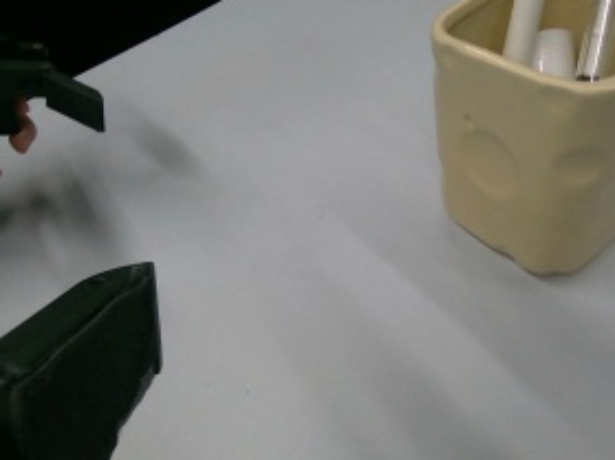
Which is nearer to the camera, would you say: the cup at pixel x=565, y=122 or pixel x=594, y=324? cup at pixel x=565, y=122
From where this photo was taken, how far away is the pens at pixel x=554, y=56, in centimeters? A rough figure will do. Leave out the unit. 21
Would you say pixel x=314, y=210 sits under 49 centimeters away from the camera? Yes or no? Yes
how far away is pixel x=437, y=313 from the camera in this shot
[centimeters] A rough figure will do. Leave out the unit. 23
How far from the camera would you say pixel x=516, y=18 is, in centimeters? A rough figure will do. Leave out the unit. 20
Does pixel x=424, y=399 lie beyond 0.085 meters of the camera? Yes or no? Yes
